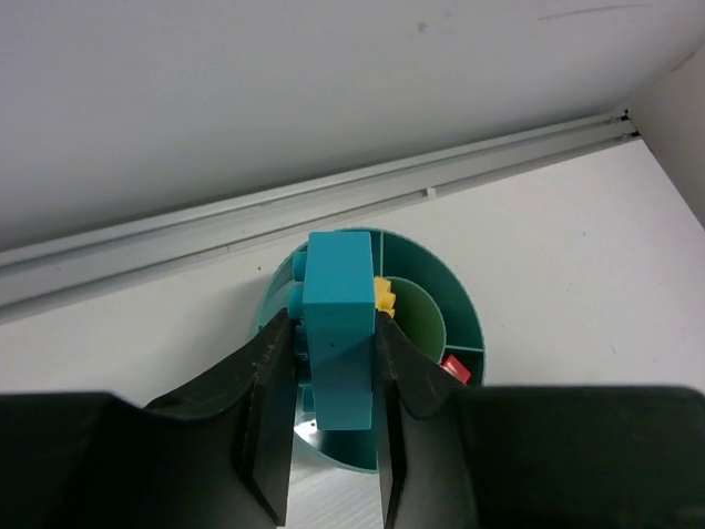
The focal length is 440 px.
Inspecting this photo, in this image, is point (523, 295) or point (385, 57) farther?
point (523, 295)

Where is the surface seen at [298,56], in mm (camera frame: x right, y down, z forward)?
(-35, -137, 284)

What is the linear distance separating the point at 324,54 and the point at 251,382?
266 mm

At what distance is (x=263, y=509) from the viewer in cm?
8.3

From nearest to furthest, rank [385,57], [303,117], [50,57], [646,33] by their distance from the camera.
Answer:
[50,57], [385,57], [303,117], [646,33]

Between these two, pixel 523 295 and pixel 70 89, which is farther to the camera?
pixel 523 295

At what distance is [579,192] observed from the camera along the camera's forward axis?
524 mm

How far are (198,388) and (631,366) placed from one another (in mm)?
488

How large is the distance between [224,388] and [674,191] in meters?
0.708

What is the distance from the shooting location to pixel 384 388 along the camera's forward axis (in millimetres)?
81

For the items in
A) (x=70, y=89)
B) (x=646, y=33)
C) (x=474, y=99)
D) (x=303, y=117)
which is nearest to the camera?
(x=70, y=89)

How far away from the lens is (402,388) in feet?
0.259

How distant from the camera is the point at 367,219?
1.338 ft

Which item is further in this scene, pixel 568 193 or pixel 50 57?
pixel 568 193

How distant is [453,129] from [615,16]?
0.597ft

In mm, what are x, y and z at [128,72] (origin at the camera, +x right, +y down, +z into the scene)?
(-123, -105, 236)

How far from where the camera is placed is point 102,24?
0.205 metres

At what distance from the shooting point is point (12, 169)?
0.861ft

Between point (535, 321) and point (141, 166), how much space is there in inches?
14.75

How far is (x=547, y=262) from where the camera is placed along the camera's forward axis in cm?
46.0

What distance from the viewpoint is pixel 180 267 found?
34.9cm

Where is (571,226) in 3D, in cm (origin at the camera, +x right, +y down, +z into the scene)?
(25.2, -4.3, 49.5)

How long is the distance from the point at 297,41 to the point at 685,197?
2.157 feet
